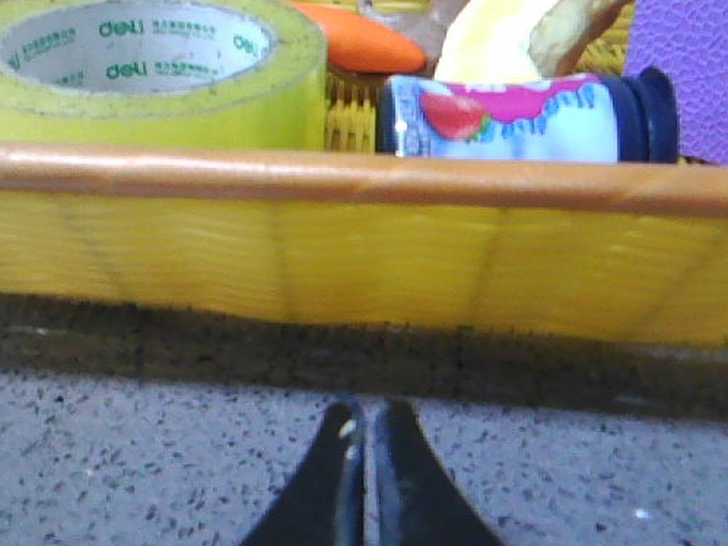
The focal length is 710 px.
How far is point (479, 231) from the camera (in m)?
0.134
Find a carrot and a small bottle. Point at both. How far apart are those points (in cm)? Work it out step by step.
Carrot: at (365, 45), depth ≈ 29.0 cm
Small bottle: at (595, 118), depth ≈ 19.1 cm
Gap in the image plane ≈ 7.9 cm
Depth gap = 29.0 - 19.1 = 9.9 cm
Distance = √(gap in the image plane² + depth gap²) = √(7.9² + 9.9²) = 12.7 cm
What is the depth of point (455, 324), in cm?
17.4
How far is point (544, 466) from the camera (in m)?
0.163
